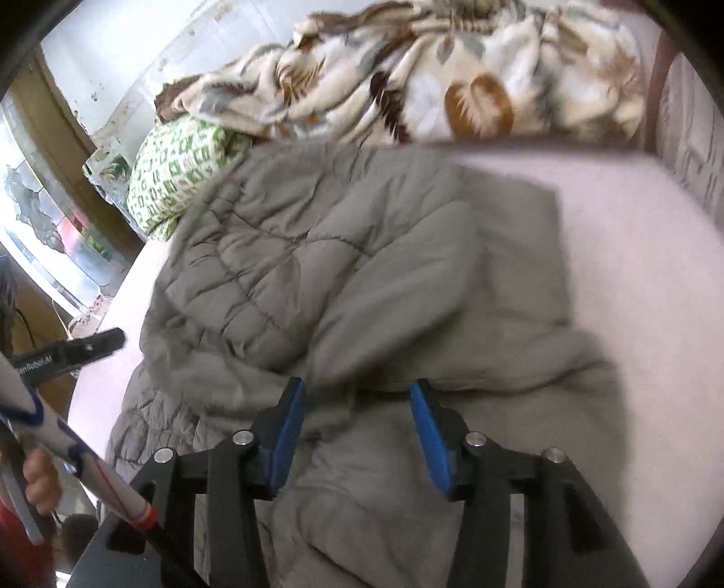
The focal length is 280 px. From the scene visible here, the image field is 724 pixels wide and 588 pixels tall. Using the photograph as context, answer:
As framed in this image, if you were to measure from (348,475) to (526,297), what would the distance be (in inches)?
6.15

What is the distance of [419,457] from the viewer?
138 millimetres

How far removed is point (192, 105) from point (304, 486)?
2.213ft

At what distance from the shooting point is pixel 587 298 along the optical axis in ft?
0.591

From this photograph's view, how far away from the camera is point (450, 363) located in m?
0.146

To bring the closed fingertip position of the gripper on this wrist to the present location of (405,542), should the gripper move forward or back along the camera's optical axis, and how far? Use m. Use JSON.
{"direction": "back", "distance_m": 0.022}

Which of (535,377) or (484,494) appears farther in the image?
(535,377)

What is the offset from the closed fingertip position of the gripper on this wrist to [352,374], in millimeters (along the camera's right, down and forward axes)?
(-4, -4, 12)

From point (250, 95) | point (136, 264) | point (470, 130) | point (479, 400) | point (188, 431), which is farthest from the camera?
point (136, 264)

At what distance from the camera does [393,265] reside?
6.01 inches

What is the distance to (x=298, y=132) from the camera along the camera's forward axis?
40.9 centimetres

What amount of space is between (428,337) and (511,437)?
0.242 feet

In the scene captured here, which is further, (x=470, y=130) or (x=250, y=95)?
(x=250, y=95)

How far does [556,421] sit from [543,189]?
193mm

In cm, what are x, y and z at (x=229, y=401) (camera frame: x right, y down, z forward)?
(-7.7, 5.3, 14.7)

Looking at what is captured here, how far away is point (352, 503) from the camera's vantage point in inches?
5.20

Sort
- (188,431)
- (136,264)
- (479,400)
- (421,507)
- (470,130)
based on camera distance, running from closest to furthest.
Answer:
(421,507) < (479,400) < (188,431) < (470,130) < (136,264)

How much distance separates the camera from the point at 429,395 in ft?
0.332

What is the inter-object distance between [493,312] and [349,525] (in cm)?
15.2

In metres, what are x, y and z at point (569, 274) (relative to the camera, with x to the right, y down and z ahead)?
(0.194, -0.034, 0.199)

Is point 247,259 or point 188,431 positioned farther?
point 188,431

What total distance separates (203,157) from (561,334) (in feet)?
1.963

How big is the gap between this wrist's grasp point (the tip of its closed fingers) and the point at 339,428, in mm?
53

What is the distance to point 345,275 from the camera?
16.0 centimetres

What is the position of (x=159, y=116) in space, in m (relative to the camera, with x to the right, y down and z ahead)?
(-0.562, -0.556, 0.482)

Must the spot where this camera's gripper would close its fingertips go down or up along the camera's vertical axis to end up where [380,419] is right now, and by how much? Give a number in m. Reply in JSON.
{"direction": "down", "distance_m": 0.030}

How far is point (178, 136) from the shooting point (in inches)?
16.33
